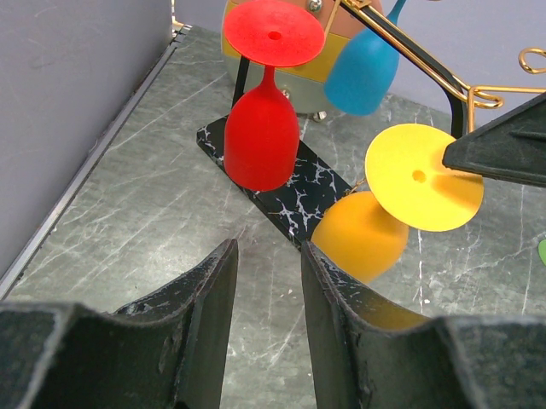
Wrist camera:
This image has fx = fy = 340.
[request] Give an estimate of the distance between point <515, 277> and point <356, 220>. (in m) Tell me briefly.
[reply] It comes to 0.438 m.
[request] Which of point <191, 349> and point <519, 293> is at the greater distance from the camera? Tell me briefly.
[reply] Point <519, 293> lies farther out.
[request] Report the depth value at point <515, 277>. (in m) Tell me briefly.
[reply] It's roughly 0.540 m from the lens.
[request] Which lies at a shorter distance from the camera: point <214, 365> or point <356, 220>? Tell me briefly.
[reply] That would be point <214, 365>.
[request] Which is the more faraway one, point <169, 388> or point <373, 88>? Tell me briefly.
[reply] Point <373, 88> lies farther out.
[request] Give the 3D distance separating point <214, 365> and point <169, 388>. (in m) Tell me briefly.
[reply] Roughly 0.037 m.
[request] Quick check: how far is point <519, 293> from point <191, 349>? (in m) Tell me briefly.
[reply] ~0.621 m
